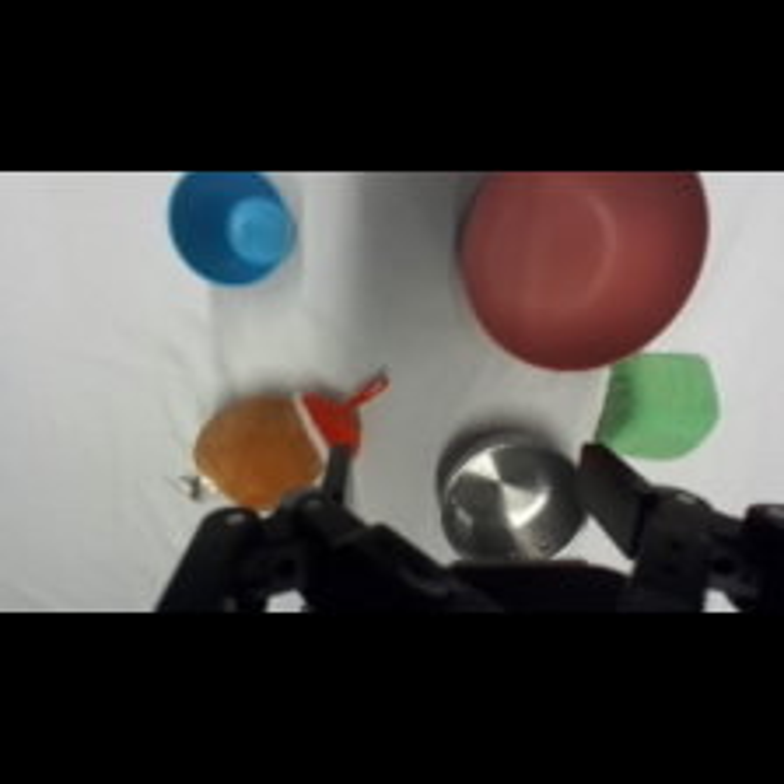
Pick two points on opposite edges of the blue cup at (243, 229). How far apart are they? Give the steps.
True span ≈ 9.7 cm
Edges: (169, 229), (292, 229)
Span in the image = 292 − 169 = 123 px
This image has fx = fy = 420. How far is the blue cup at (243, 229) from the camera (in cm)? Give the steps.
Depth = focal length × true span / span in the image = 420 × 9.7 / 123 = 33.1 cm
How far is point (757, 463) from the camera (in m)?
0.431
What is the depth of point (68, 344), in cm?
38.1
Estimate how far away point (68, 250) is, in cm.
35.6
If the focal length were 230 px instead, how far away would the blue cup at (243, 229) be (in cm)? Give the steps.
Depth = focal length × true span / span in the image = 230 × 9.7 / 123 = 18.1 cm
